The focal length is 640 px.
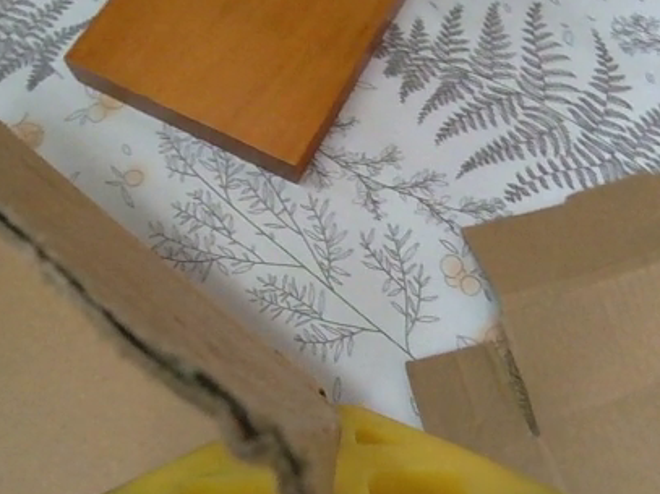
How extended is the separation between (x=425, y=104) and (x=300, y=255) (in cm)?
8.9

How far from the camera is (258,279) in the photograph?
259 mm

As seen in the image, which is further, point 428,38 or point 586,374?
point 428,38

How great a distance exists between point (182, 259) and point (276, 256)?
39 millimetres

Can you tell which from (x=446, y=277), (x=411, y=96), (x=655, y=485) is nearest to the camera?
(x=655, y=485)

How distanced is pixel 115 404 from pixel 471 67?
21.0cm

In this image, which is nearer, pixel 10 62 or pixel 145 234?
pixel 145 234

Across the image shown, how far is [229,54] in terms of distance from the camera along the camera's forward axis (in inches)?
10.71

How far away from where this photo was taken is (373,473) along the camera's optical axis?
7.3 cm

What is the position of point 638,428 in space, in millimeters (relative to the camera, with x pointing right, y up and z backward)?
(107, -63, -227)

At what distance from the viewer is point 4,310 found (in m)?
0.255

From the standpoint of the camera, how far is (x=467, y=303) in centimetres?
25.5

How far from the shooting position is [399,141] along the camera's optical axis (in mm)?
277

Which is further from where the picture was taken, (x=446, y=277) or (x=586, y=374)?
(x=446, y=277)

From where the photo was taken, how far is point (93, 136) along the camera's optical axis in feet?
0.922

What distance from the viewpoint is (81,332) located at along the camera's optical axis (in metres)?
0.252

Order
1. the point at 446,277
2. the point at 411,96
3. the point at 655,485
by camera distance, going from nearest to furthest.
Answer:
the point at 655,485 → the point at 446,277 → the point at 411,96

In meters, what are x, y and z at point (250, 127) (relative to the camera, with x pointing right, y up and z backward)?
(-0.033, 0.050, -0.261)

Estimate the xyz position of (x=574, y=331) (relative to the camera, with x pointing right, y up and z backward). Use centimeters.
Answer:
(8.8, -3.0, -23.4)

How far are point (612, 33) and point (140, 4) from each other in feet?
0.725

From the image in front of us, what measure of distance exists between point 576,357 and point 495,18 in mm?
162

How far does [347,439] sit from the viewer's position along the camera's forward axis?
8.3cm

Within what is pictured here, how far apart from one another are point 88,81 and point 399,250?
0.161m
